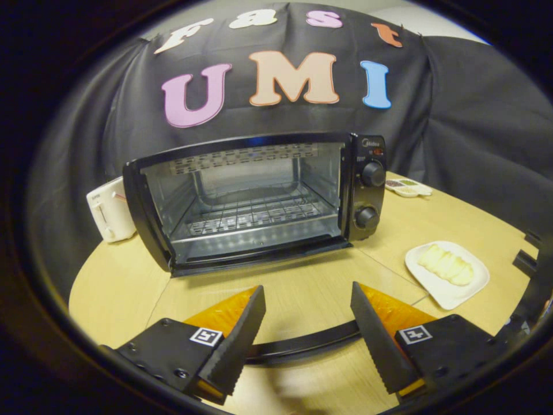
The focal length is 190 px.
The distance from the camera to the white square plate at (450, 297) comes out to fourteen centimetres.
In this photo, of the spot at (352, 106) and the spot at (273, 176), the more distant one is the spot at (352, 106).
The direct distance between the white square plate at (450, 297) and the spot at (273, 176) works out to forty-two centimetres.
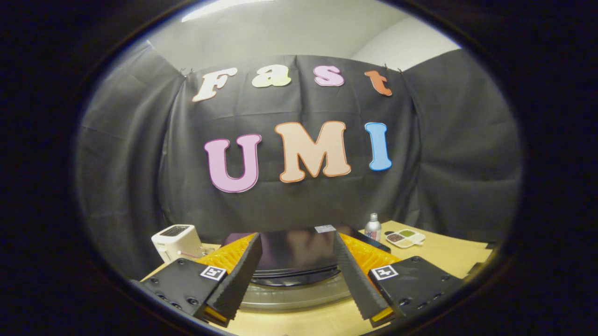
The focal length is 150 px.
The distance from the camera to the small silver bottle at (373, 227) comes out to forty-six centimetres.
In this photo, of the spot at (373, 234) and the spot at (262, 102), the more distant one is the spot at (262, 102).
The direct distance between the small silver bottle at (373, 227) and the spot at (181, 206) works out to ninety-two centimetres.
